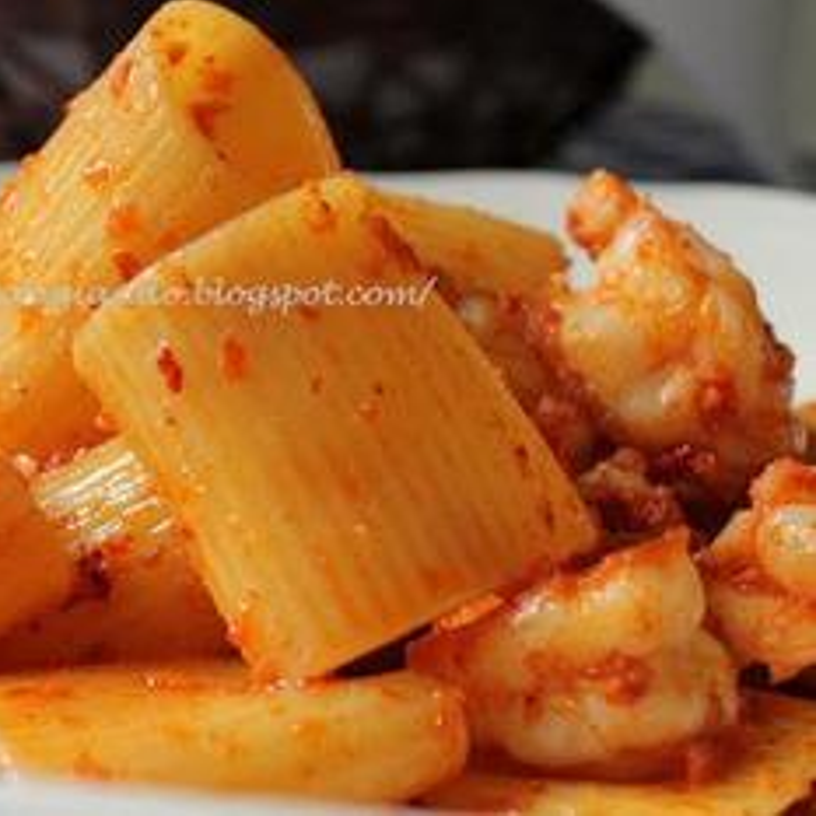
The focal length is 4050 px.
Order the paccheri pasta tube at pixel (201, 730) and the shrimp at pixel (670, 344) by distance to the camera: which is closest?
paccheri pasta tube

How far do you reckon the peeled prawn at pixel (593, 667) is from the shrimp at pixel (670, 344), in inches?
2.1

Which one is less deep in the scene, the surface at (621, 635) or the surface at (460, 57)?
surface at (621, 635)

